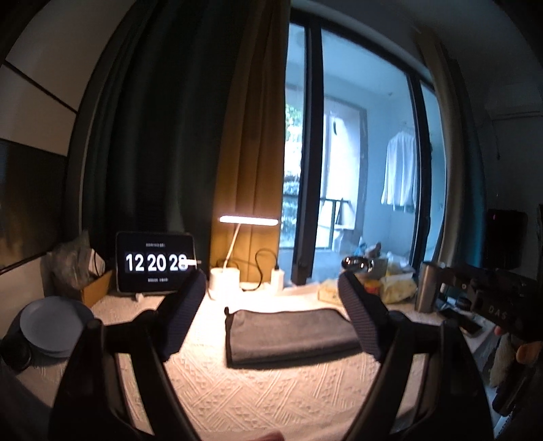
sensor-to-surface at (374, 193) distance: 224.8cm
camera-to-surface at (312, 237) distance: 84.9cm
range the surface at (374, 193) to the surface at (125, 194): 242.1cm
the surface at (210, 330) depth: 40.8cm
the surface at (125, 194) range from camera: 53.9cm
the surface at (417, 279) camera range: 55.3cm
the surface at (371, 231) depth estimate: 237.7cm
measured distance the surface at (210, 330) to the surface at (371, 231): 242.2cm
